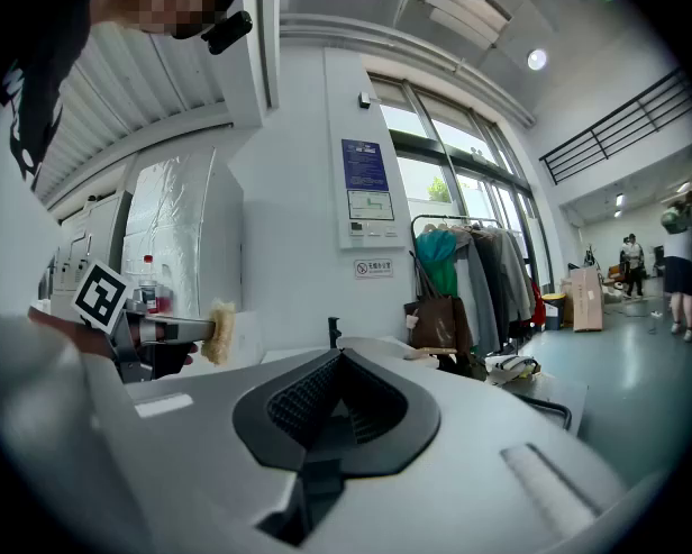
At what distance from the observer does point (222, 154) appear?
2.881 feet

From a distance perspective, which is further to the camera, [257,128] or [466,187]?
[466,187]

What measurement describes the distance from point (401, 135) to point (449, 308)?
6.082ft

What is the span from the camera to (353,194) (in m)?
1.00

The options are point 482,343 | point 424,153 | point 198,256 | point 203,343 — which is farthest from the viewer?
point 424,153

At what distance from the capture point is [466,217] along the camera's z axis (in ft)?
3.71

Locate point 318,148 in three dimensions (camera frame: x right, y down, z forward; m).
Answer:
(-0.195, -0.907, 1.014)

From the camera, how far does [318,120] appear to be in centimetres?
104.0

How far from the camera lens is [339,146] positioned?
102.8 centimetres

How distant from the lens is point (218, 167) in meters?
0.52

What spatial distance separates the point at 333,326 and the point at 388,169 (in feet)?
3.68

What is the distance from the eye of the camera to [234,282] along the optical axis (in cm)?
71.7

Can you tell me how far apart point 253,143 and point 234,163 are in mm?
217

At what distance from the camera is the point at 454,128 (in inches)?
74.97

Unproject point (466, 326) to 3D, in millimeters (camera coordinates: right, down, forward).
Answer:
(568, 238, 692)

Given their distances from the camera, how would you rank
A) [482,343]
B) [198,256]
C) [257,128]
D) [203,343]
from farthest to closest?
[257,128] → [482,343] → [198,256] → [203,343]

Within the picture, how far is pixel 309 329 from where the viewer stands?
0.91 m

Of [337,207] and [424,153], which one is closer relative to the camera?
[337,207]

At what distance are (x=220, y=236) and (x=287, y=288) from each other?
0.43 m

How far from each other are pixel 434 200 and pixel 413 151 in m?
0.61

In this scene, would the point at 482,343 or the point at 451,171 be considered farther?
the point at 451,171

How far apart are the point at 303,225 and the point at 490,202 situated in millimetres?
2512

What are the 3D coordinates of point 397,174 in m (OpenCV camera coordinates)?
(0.376, -0.744, 1.092)
